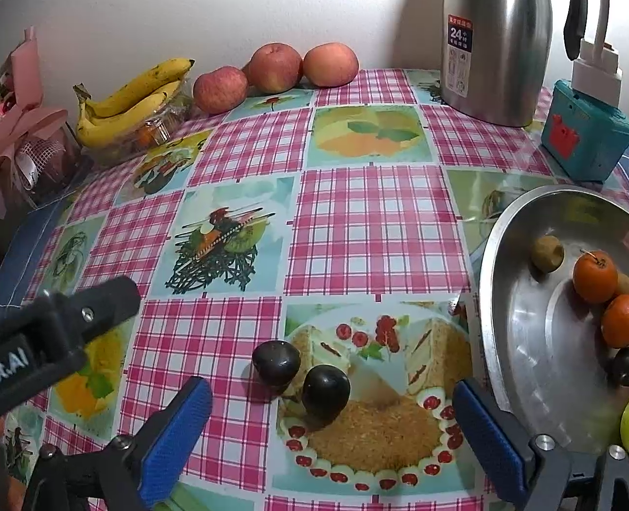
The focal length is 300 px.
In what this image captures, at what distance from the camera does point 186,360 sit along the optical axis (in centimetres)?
17.7

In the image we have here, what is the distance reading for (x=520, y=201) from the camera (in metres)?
0.16

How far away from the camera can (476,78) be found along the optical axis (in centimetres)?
23.9

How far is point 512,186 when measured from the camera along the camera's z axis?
20.9 cm

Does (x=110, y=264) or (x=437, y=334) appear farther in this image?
(x=110, y=264)

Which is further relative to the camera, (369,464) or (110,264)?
(110,264)

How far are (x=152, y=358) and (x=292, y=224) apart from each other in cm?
14.3

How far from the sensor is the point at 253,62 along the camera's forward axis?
0.34 meters

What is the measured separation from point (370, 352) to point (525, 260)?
12.3cm

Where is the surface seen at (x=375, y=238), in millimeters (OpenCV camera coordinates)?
(41, -12, 202)

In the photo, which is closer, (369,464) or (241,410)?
(369,464)

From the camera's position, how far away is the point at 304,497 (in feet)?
0.39

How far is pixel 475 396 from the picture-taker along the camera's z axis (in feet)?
0.28

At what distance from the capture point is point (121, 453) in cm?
5.4

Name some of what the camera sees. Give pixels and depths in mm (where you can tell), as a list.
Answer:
- brownish fruit (547, 253): 150 mm
- pink bouquet (5, 126)
- steel bowl (516, 311): 151 mm
- teal box (584, 131)
- steel kettle (496, 39)
- dark plum (627, 367)

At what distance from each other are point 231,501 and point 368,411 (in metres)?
0.10

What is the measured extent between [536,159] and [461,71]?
0.12 metres

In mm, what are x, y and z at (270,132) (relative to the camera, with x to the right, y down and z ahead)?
(-48, -133, 301)
